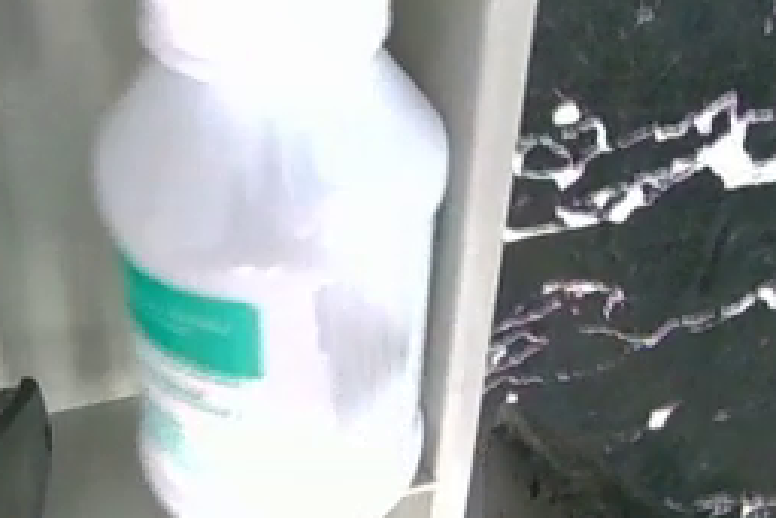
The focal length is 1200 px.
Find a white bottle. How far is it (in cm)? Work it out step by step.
Pixel: (271, 165)
Endpoints: (94, 170), (441, 199)
Size in the image = sqrt((441 - 94)^2 + (199 - 170)^2) = 348 px
Actual size: about 4.4 cm
Distance from the camera = focal length * actual size / size in the image = 1200 * 4.4 / 348 = 15.2 cm
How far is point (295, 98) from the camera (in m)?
0.136
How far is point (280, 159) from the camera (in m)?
0.139
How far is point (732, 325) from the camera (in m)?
0.254
